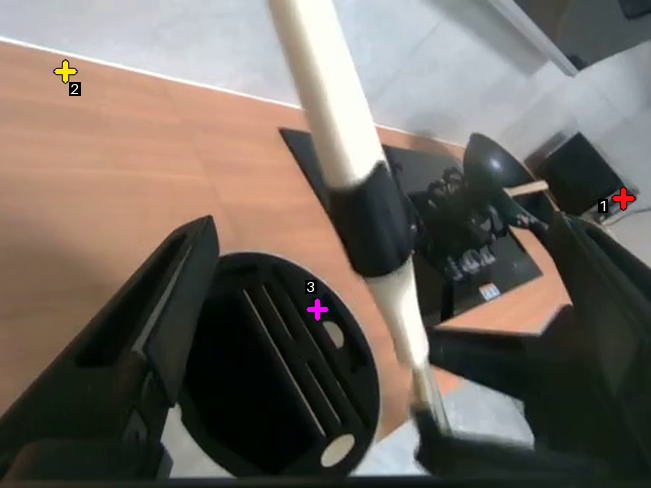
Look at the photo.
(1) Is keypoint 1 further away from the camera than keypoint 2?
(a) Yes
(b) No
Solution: a
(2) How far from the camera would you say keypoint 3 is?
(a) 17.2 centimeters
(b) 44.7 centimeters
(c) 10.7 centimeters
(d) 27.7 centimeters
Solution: d
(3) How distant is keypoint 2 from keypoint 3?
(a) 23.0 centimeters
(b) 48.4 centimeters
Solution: b
